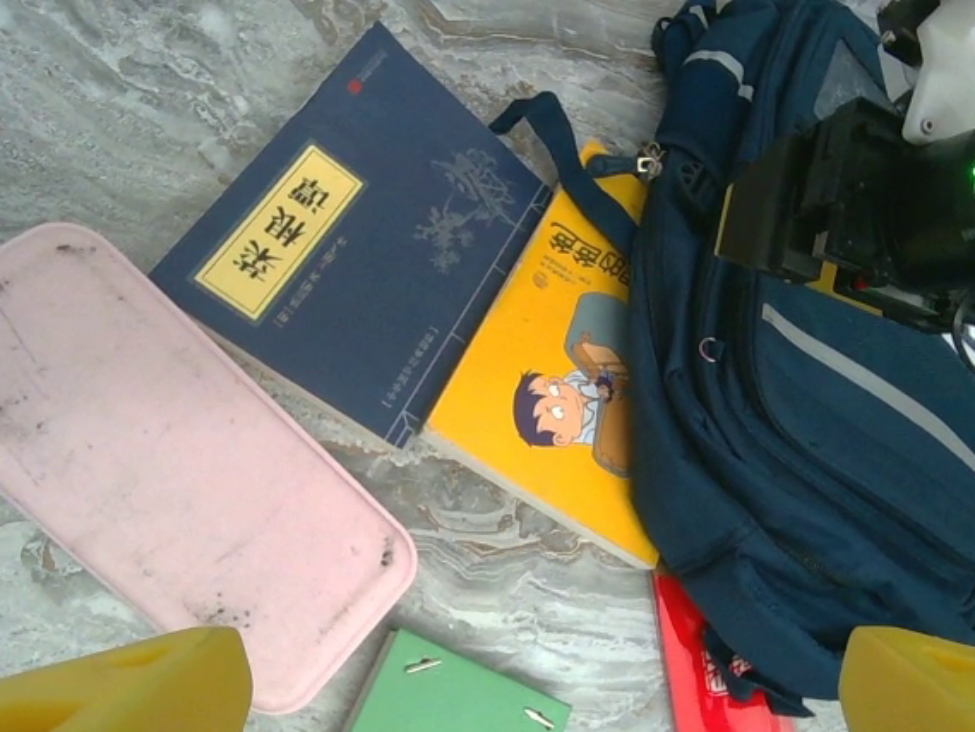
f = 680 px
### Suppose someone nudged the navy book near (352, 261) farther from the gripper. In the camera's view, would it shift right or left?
left

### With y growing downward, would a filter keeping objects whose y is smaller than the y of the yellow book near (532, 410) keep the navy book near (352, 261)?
yes

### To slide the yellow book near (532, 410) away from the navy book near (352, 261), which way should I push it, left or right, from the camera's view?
right

